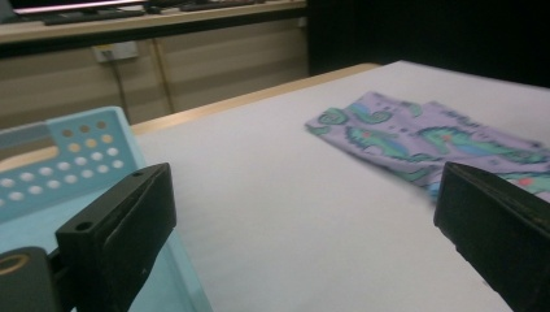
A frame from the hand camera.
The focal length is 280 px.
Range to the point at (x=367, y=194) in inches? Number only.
10.9
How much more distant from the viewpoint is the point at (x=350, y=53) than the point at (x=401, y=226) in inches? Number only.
49.4
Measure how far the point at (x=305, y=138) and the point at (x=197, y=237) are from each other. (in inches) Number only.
7.8
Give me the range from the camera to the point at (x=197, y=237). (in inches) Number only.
9.5
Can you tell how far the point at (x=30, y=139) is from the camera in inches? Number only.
10.3
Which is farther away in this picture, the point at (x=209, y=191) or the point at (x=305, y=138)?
point at (x=305, y=138)
